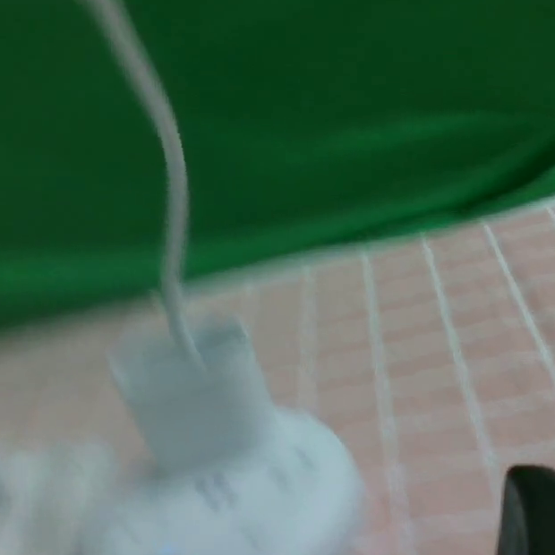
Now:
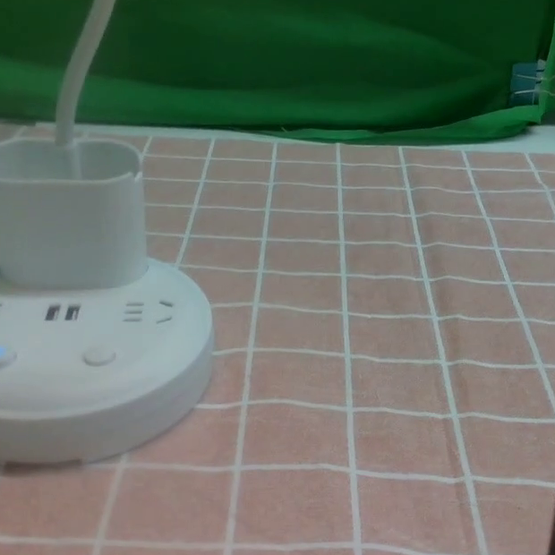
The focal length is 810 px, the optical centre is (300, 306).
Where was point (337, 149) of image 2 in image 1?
[425, 244]
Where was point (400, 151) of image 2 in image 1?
[486, 227]
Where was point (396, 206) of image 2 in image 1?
[495, 284]
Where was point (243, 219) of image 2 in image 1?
[353, 341]
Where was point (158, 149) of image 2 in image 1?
[259, 299]
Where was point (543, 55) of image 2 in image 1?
out of view
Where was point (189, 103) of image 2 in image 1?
[277, 241]
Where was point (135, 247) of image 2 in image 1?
[262, 410]
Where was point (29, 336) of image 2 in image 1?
[188, 516]
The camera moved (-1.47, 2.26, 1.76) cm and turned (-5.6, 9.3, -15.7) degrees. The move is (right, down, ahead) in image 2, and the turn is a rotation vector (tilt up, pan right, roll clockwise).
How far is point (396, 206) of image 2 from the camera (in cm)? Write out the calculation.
Same point in image 1: (495, 284)
Lens distortion: small
Without the rotation = (495, 284) rotated by (5.6, -9.3, 15.7) degrees = (371, 242)
Shift in y = 242 − 206 = 36 px
Pixels from centre = 242 − 306 = -64 px
Depth = (focal length × move down − pixels from centre × move ahead) / shift = (810 × 2.26 − (-64) × 1.76) / 36 = (1830.6 − (-112.64)) / 36 = 1943.24 / 36 = 54.0 cm
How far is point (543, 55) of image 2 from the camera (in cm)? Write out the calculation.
Same point in image 1: out of view, so can't triangulate
Depth by eye ≈ 61.9 cm
